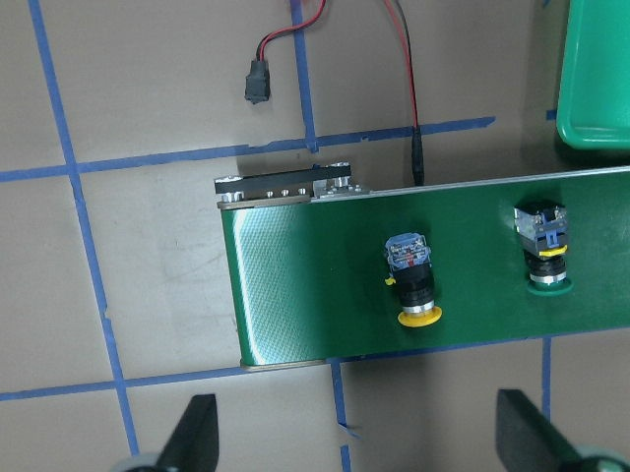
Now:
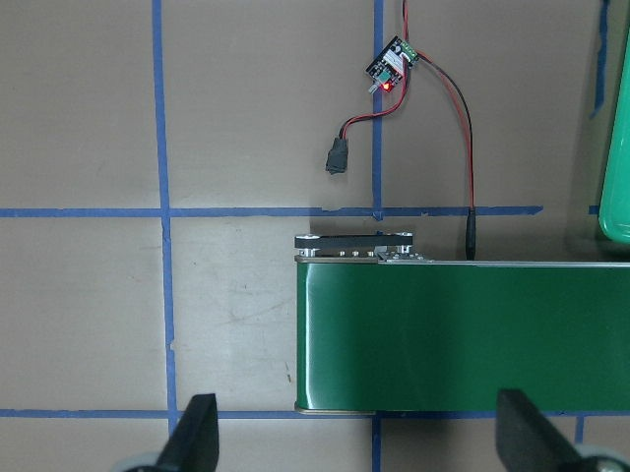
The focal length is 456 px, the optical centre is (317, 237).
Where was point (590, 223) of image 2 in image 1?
[548, 130]
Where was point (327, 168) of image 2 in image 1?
[247, 97]
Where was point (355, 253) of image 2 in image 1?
[285, 192]
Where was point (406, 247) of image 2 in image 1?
[344, 179]
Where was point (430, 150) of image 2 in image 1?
[363, 65]
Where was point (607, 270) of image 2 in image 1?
[566, 181]
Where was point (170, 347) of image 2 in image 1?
[105, 316]
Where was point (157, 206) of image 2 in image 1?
[62, 162]
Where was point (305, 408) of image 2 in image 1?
[252, 365]
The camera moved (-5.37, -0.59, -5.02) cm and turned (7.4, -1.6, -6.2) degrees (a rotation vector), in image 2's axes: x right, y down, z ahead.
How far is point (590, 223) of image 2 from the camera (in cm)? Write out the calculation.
Same point in image 1: (548, 130)
Lens distortion: small
Corrected for the turn = (548, 130) rotated by (-7.4, 1.6, 6.2) degrees = (567, 215)
Shift in x = 567 − 590 = -23 px
Pixels from centre = 567 − 317 = 250 px
Depth = (focal length × move right − pixels from centre × move ahead) / shift = (456 × (-5.37) − 250 × (-5.02)) / (-23) = (-2448.72 − (-1255)) / (-23) = -1193.72 / (-23) = 51.9 cm
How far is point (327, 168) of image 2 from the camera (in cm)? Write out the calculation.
Same point in image 1: (247, 97)
Lens distortion: small
Corrected for the turn = (247, 97) rotated by (-7.4, 1.6, 6.2) degrees = (274, 154)
Shift in x = 274 − 327 = -53 px
Pixels from centre = 274 − 317 = -43 px
Depth = (focal length × move right − pixels from centre × move ahead) / shift = (456 × (-5.37) − (-43) × (-5.02)) / (-53) = (-2448.72 − 215.86) / (-53) = -2664.58 / (-53) = 50.3 cm
